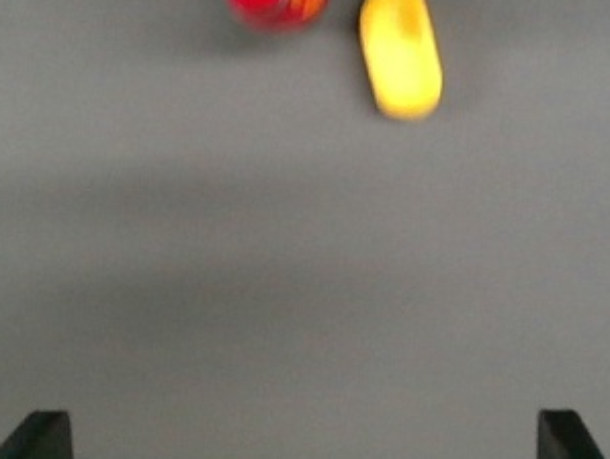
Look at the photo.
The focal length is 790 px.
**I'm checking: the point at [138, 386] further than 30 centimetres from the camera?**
Yes

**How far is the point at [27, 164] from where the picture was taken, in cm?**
It's about 53.7 centimetres away.

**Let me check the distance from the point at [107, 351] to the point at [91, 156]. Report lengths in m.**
That's roughly 0.138 metres.

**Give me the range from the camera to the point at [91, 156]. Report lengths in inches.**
The depth is 21.0 inches.

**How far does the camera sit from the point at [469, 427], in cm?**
Maybe 56.9 centimetres.

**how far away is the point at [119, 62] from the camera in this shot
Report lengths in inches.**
The camera is 20.3 inches from the point at [119, 62].

